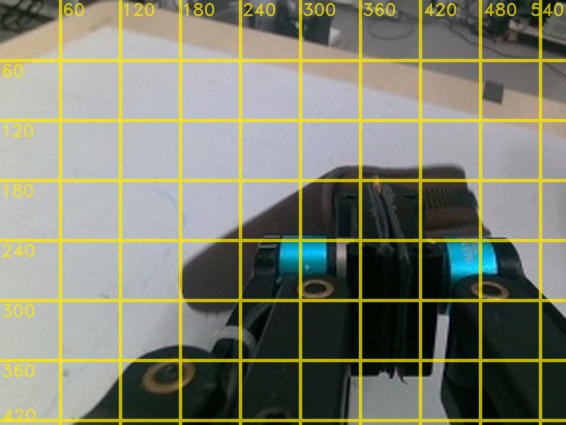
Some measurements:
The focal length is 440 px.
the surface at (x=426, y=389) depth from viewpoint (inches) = 7.2
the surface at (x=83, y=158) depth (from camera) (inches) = 11.4
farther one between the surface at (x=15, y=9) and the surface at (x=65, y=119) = surface at (x=15, y=9)
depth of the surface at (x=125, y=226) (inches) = 9.7
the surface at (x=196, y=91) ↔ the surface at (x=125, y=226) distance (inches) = 6.0
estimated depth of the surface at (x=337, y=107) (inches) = 14.1
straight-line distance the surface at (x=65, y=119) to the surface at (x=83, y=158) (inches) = 1.9
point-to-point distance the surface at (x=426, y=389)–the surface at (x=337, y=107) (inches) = 9.4
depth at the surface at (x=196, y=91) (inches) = 14.1
